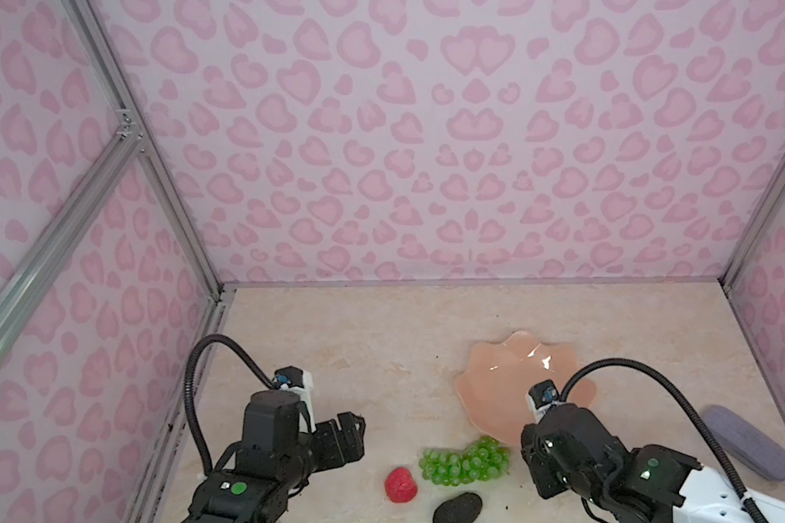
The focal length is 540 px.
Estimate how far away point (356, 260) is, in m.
1.222
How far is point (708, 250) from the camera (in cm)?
120.7
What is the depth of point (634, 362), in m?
0.652
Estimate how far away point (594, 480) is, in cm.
61.8
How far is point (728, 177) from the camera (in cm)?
106.6
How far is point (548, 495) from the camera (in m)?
0.720
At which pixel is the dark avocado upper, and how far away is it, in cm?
(454, 514), 84.9 cm
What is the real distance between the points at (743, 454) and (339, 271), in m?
0.894
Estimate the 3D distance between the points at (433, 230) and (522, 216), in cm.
18.9
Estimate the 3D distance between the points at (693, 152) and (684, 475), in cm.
71.5
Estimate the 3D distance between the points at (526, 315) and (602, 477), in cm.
61.0
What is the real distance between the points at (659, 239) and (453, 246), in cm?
45.1
